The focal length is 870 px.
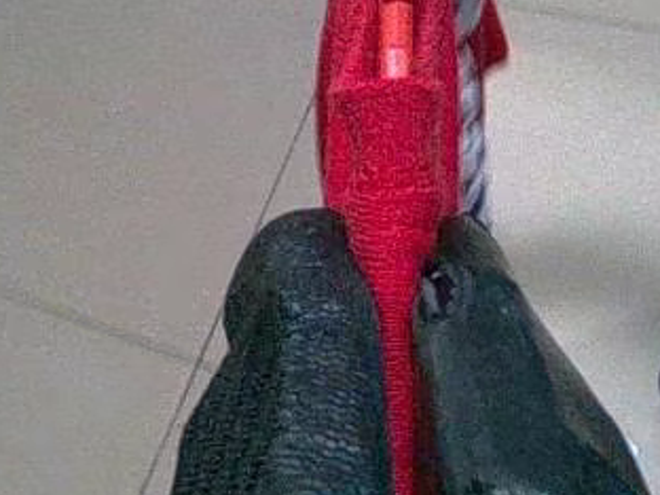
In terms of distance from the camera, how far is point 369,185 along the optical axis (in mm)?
81

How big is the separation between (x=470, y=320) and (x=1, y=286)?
105.1 centimetres

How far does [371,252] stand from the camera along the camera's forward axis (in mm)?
80

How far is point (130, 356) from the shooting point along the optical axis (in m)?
0.97

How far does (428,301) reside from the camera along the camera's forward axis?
7.7cm

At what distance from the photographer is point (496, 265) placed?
0.08m

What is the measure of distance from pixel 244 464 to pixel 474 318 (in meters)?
0.02

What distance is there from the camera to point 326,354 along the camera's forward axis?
66 mm

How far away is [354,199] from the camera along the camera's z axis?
0.269ft

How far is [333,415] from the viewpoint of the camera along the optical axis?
61 millimetres

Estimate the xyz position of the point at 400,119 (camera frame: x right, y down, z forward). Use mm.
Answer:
(7, -12, 83)

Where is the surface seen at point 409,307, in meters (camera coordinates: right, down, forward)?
(0.007, 0.006, 0.080)

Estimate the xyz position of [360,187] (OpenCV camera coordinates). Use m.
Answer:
(0.003, -0.006, 0.082)

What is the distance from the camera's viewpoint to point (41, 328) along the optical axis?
1007mm
